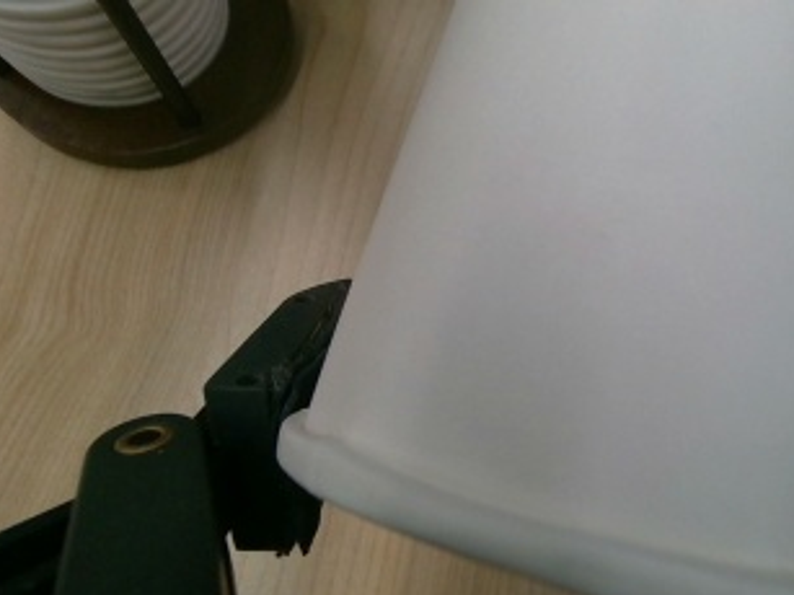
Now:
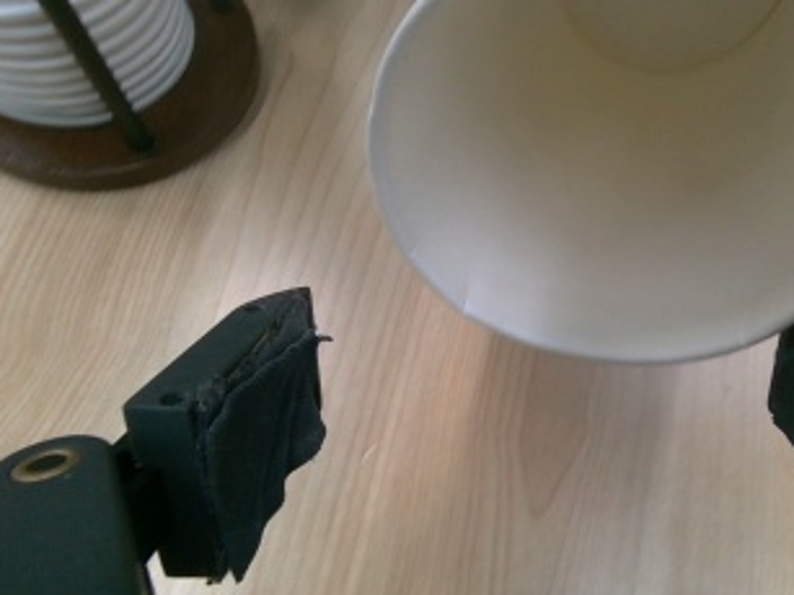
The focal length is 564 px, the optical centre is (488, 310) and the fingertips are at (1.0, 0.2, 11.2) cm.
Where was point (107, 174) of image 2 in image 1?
[161, 151]
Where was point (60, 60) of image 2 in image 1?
[113, 47]
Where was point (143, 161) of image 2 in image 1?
[194, 137]
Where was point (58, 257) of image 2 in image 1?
[125, 232]
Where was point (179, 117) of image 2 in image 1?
[223, 92]
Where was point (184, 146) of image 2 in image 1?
[230, 119]
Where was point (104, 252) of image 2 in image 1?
[166, 226]
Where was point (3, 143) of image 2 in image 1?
[66, 127]
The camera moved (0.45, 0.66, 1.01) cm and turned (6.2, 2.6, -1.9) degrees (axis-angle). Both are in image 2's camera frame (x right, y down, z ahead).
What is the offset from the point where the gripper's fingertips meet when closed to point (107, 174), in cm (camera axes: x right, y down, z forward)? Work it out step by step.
In image 1: (161, 151)
Lens distortion: small
Without the rotation = (161, 151) rotated by (-6.2, -2.6, 1.9) degrees = (139, 201)
Shift in x = 139 - 107 = 32 px
Pixels from centre = 139 - 488 = -349 px
Depth = (focal length × move right - pixels from centre × move ahead) / shift = (564 × 0.45 - (-349) × 1.01) / 32 = (253.8 - (-352.49)) / 32 = 606.29 / 32 = 18.9 cm
Right of the camera = (x - centre x) × depth / focal length = (107 - 488) × 18.9 / 564 = -12.8 cm
Down from the camera = (y - centre y) × depth / focal length = (174 - 310) × 18.9 / 564 = -4.6 cm
From the fingertips = (right, down, depth) - fingertips = (-12.8, -4.6, 18.9) - (1.0, 0.2, 11.2) = (-13.8, -4.8, 7.7) cm
Is that point where the fingertips would close? no
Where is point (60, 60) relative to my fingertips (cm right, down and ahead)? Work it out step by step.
In image 1: (113, 47)
Lens distortion: small
Without the rotation = (113, 47) rotated by (-6.2, -2.6, 1.9) degrees = (101, 99)
Shift in x = 101 - 60 = 41 px
Pixels from centre = 101 - 488 = -387 px
Depth = (focal length × move right - pixels from centre × move ahead) / shift = (564 × 0.45 - (-387) × 1.01) / 41 = (253.8 - (-390.87)) / 41 = 644.67 / 41 = 15.7 cm
Right of the camera ≈ -12.1 cm
Down from the camera ≈ -7.0 cm
From the fingertips = (right, down, depth) - fingertips = (-12.1, -7.0, 15.7) - (1.0, 0.2, 11.2) = (-13.1, -7.2, 4.5) cm
Is that point where the fingertips would close? no
